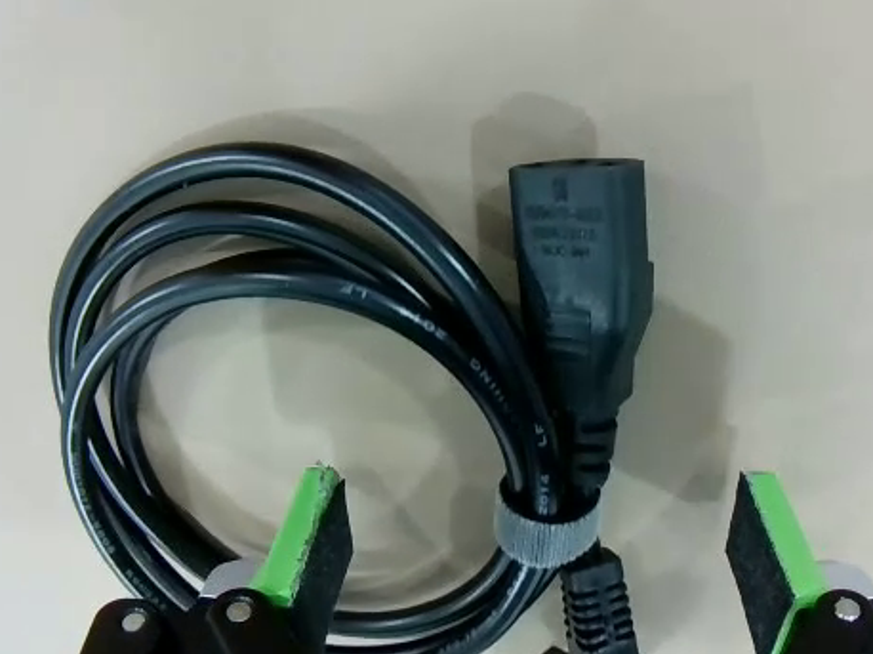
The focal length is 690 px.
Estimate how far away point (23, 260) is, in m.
0.137
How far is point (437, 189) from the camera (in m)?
0.130
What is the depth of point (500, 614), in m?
0.143
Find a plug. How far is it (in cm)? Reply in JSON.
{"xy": [578, 210], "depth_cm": 11.0}
